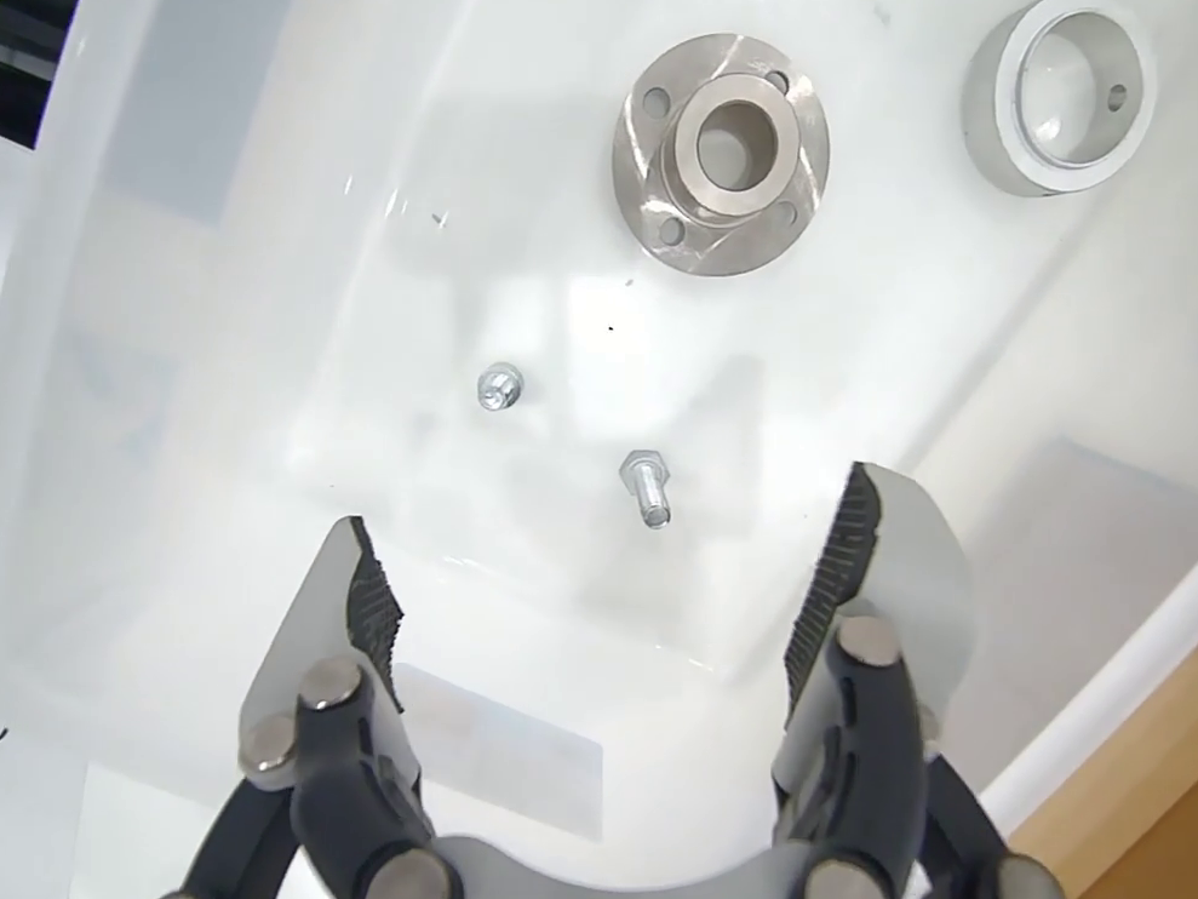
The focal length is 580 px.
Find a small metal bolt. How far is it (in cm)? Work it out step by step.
Location: (645, 471)
Edge pixels: (632, 451), (669, 520)
Apparent size = √((669 − 632)² + (520 − 451)²) = 78 px
True size ≈ 2.4 cm
Depth = focal length × true size / apparent size = 580 × 2.4 / 78 = 17.8 cm
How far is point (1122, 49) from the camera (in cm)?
13.6
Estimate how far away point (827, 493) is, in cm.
19.3
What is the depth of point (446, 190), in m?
0.151
